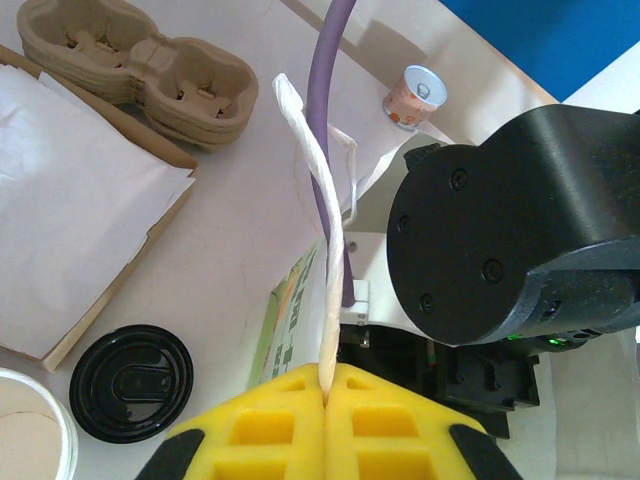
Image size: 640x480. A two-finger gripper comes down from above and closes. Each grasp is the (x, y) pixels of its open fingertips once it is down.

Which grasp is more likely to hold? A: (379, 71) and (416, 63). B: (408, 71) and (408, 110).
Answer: B

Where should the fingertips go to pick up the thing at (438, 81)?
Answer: [[395, 74], [439, 114]]

